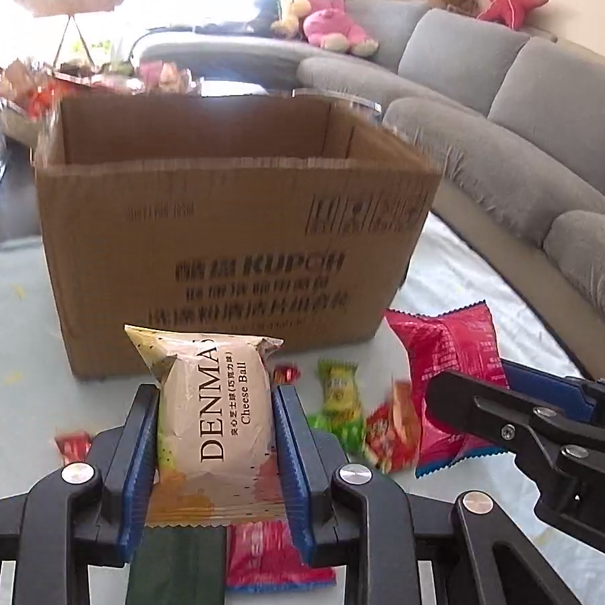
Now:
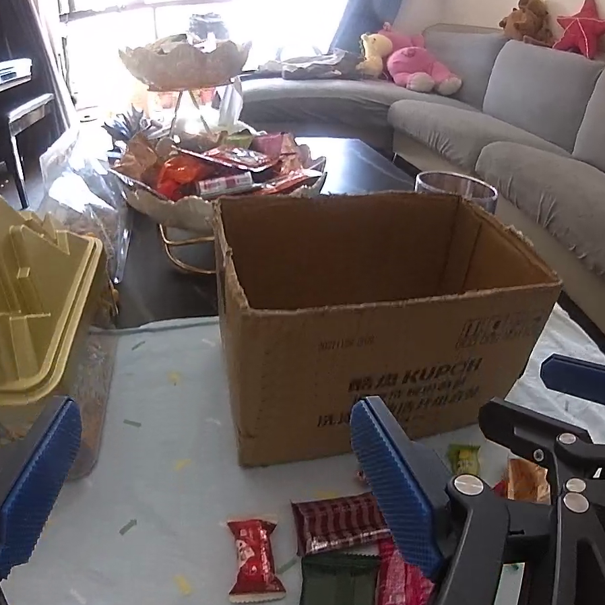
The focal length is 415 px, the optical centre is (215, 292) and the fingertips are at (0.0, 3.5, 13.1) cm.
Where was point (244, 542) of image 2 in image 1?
[68, 458]
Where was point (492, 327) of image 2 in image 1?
[351, 211]
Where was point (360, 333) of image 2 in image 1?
[175, 200]
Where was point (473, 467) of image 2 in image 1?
[349, 388]
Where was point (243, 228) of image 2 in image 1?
[85, 123]
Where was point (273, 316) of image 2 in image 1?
[68, 176]
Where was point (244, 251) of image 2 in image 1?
[84, 142]
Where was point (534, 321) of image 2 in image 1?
[408, 213]
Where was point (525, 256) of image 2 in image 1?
[399, 149]
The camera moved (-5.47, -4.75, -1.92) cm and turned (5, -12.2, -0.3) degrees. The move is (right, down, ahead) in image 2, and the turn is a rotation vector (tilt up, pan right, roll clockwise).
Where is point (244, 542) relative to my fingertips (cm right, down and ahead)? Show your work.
Same point in image 1: (68, 458)
Lens distortion: too large to triangulate
Depth ≈ 22.4 cm
Right of the camera ≈ 1.9 cm
Down from the camera ≈ 15.6 cm
From the fingertips = (right, down, depth) − fingertips = (1.9, 15.6, 22.4) − (0.0, 3.5, 13.1) = (1.9, 12.1, 9.3) cm
Would the fingertips close on that exact spot? no
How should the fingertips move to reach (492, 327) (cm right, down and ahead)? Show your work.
Same point in image 1: (351, 211)
Lens distortion: too large to triangulate
Depth ≈ 21.7 cm
Right of the camera ≈ 17.4 cm
Down from the camera ≈ 2.2 cm
From the fingertips = (right, down, depth) − fingertips = (17.4, 2.2, 21.7) − (0.0, 3.5, 13.1) = (17.4, -1.3, 8.6) cm
Would the fingertips close on that exact spot? no
